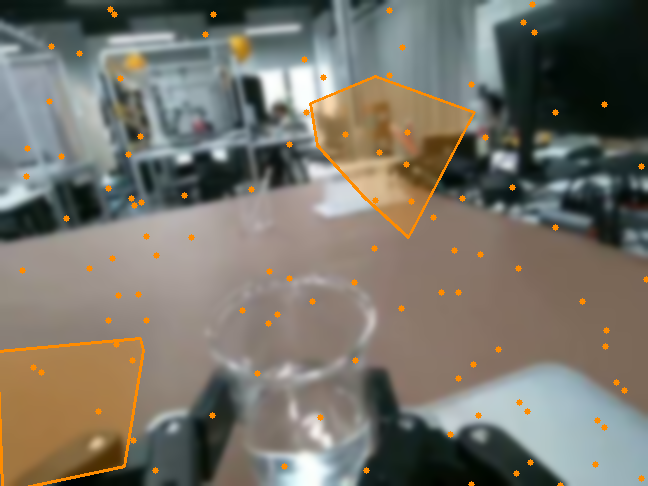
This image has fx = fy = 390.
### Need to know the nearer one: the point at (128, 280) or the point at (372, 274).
the point at (372, 274)

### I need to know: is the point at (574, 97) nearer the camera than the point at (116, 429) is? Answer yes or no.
no

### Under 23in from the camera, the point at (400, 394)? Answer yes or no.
yes

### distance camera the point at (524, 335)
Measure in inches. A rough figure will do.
15in

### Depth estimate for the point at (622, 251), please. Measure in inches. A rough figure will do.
21in

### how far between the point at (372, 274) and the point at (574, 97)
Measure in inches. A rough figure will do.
31in

